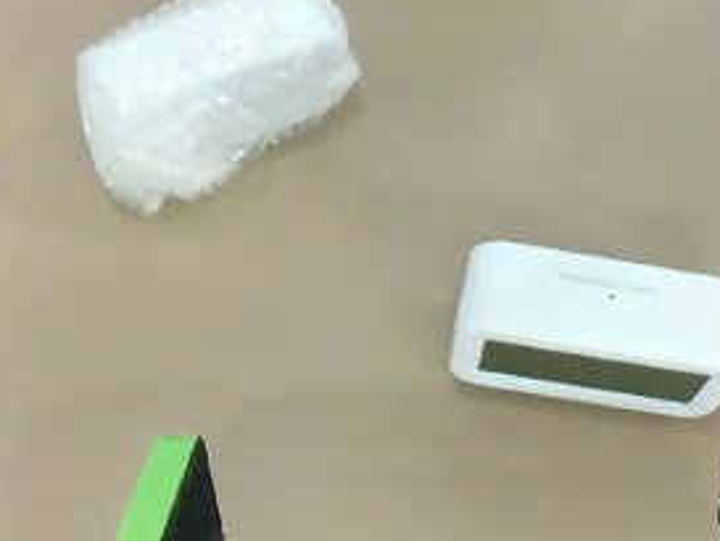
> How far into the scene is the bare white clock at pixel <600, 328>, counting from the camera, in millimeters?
Around 424 millimeters
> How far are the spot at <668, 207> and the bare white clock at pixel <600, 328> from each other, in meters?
Around 0.142 meters
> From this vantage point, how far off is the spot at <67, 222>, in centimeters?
Around 53.4 centimeters
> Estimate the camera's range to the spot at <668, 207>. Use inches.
Around 20.9 inches
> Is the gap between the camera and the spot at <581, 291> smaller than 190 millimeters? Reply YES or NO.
NO
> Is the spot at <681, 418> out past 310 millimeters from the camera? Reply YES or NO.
YES
